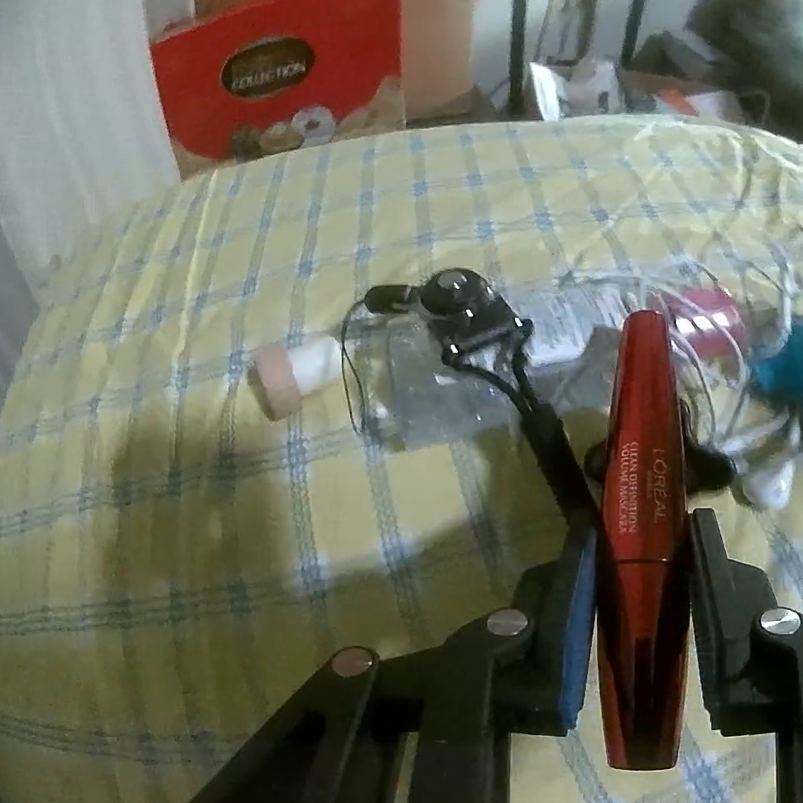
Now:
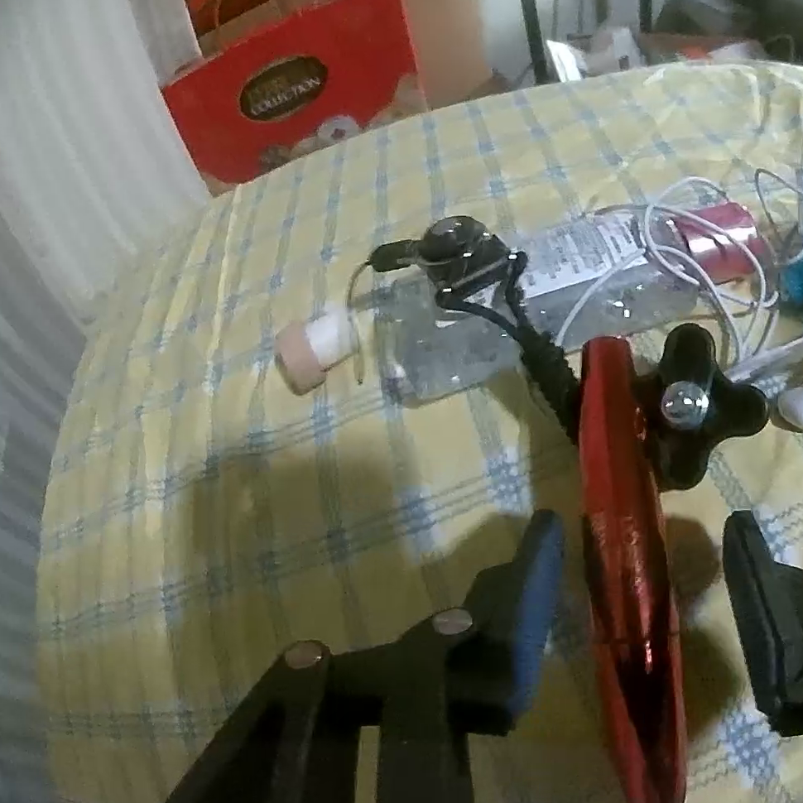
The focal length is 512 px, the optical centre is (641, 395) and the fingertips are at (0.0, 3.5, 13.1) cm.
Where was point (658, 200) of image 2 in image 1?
[651, 277]
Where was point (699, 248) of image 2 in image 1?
[685, 329]
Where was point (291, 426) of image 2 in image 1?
[264, 453]
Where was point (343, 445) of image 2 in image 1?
[318, 481]
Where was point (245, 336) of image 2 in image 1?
[214, 343]
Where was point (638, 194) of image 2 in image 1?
[623, 258]
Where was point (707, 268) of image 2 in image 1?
[691, 345]
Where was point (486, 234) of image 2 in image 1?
[490, 293]
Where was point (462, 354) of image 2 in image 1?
[452, 407]
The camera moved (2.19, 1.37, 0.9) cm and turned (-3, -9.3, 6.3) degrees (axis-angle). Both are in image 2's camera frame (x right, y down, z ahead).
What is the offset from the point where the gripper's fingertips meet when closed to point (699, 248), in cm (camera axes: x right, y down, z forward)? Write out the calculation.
Same point in image 1: (685, 329)
Lens distortion: small
With the camera's turn undone = (685, 329) rotated by (3, 9.3, -6.3) degrees = (762, 290)
Parallax in x = 762 - 699 = 63 px
Pixels from centre = 762 - 641 = 121 px
Depth = (focal length * move right - pixels from centre * move ahead) / parallax = (512 * 2.19 - 121 * 0.9) / 63 = (1121.28 - 108.9) / 63 = 1012.38 / 63 = 16.1 cm
Right of the camera ~ 1.9 cm
Down from the camera ~ -4.8 cm
From the fingertips = (right, down, depth) - fingertips = (1.9, -4.8, 16.1) - (0.0, 3.5, 13.1) = (1.9, -8.3, 3.0) cm
Between the fingers? no
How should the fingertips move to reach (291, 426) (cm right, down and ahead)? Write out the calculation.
Same point in image 1: (264, 453)
Lens distortion: too large to triangulate
Estimated depth ~ 15.3 cm
Right of the camera ~ -12.6 cm
Down from the camera ~ 1.1 cm
From the fingertips = (right, down, depth) - fingertips = (-12.6, 1.1, 15.3) - (0.0, 3.5, 13.1) = (-12.6, -2.4, 2.2) cm
Between the fingers? no
